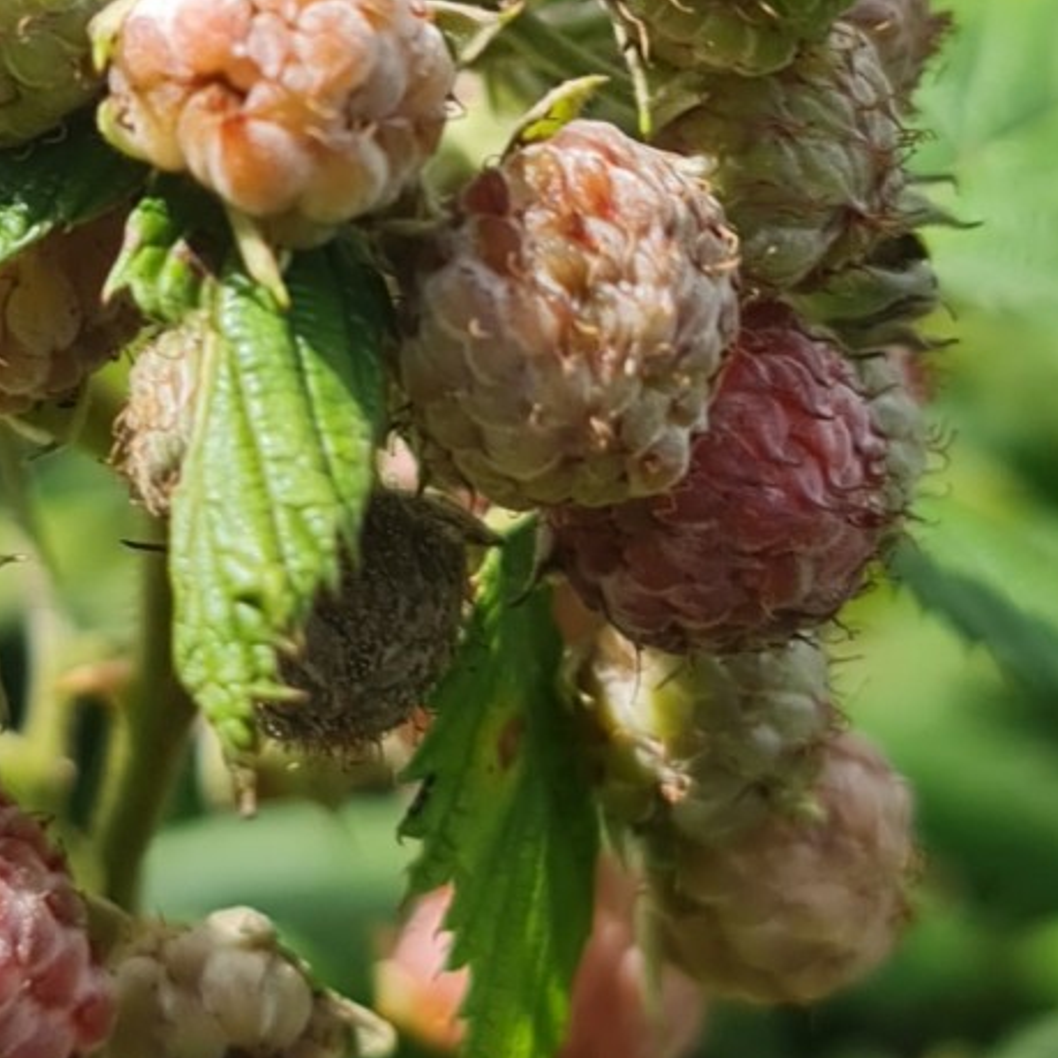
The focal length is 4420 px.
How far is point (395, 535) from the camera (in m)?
0.155
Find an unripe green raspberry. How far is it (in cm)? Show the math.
Location: (568, 321)
Opposite edges: (499, 503), (637, 141)
Apparent size = sqrt((637 - 499)**2 + (503 - 141)**2) = 387 px
True size ~ 1.3 cm
Distance from the camera = focal length * true size / apparent size = 4420 * 1.3 / 387 = 14.8 cm
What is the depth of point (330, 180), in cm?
14.7
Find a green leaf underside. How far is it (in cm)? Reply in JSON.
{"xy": [508, 854], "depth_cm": 16.1}
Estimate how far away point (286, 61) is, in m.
0.146
